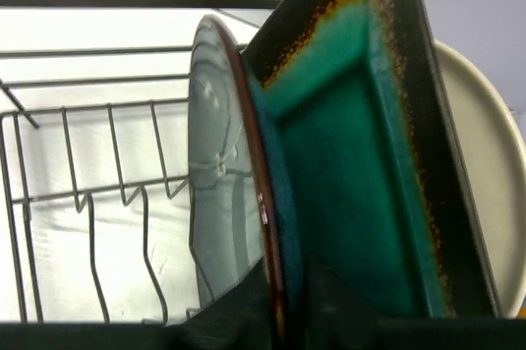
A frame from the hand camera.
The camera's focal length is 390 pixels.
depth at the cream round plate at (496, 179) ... 16.7 centimetres
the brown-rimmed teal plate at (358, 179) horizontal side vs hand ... right
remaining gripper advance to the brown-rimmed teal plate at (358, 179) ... 4.2 centimetres
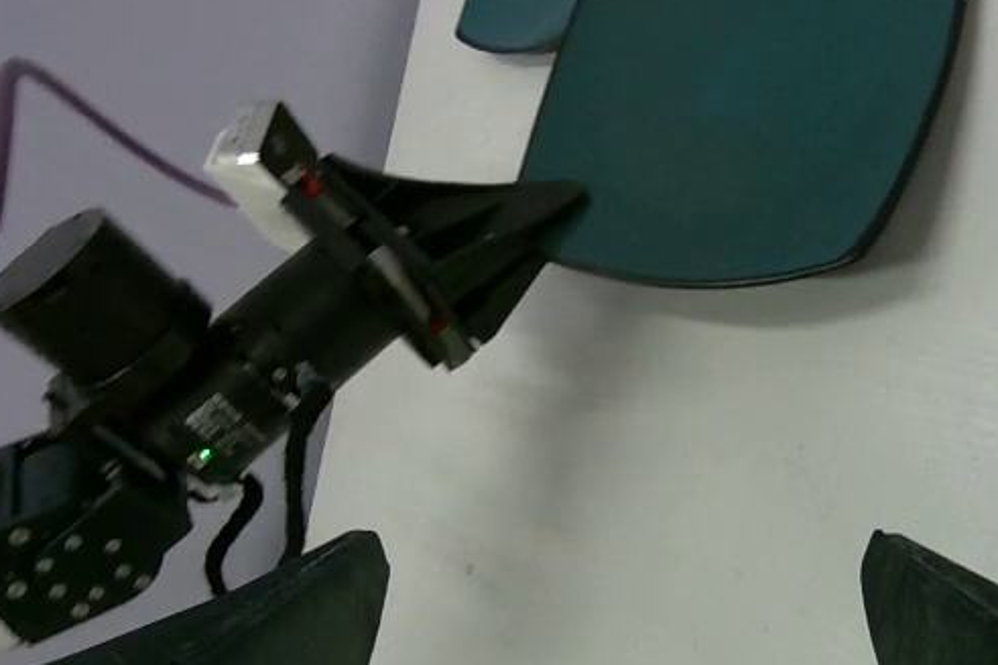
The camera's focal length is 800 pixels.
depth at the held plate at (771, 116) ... 30.6 centimetres
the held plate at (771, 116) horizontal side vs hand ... right
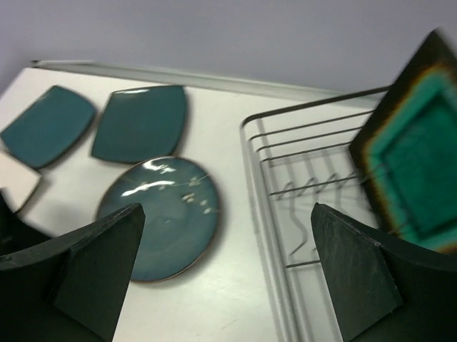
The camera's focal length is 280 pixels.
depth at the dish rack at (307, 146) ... 47.6 centimetres
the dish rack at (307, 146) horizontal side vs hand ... right
